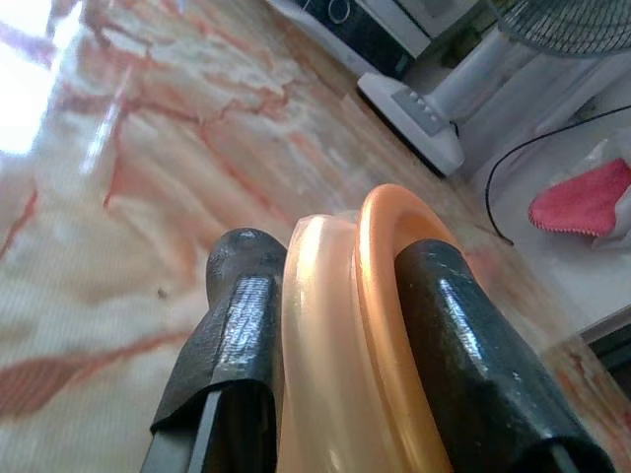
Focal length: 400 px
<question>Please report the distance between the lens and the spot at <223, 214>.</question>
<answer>209 mm</answer>
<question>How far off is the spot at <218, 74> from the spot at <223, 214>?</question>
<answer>172 mm</answer>
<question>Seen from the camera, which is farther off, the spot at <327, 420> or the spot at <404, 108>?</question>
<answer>The spot at <404, 108></answer>
